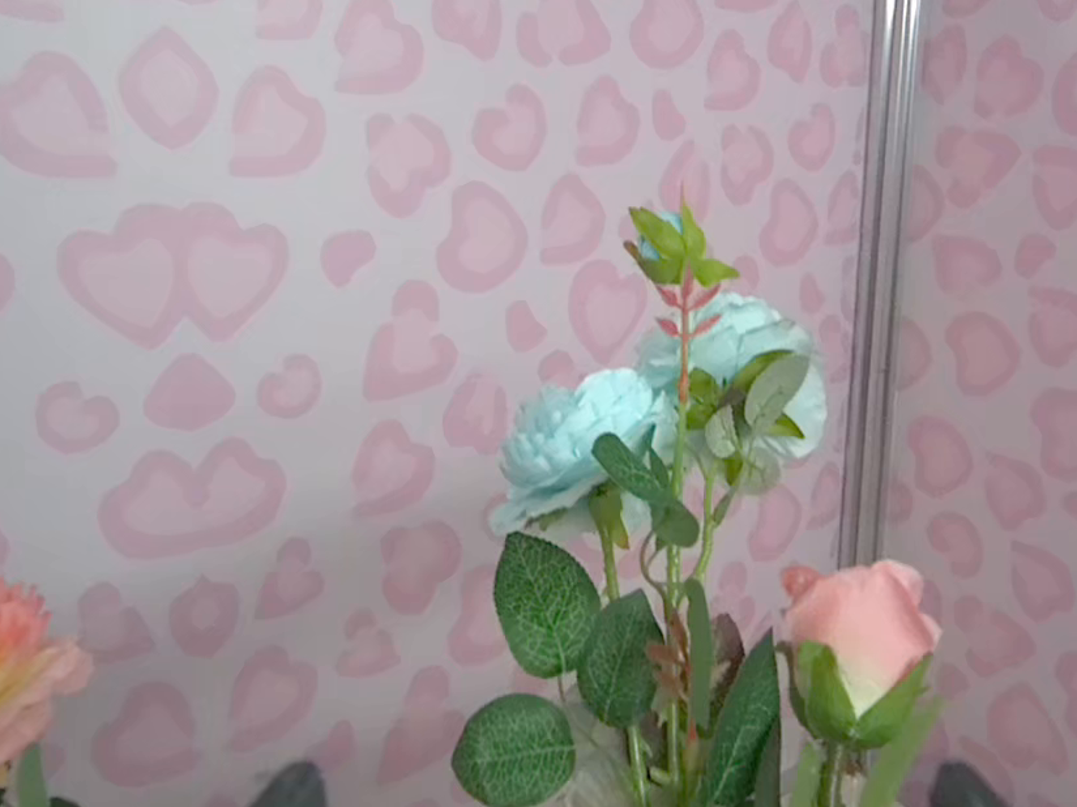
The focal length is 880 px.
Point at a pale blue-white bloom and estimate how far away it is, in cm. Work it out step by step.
Pixel: (551, 470)
Endpoints: (543, 389), (605, 475)
Span in the image = √((605 - 543)² + (475 - 389)²) = 106 px
Physical span ≈ 3.8 cm
Depth = focal length × physical span / span in the image = 880 × 3.8 / 106 = 31.5 cm
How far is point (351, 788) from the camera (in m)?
0.61
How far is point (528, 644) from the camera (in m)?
0.28
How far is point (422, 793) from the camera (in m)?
0.65
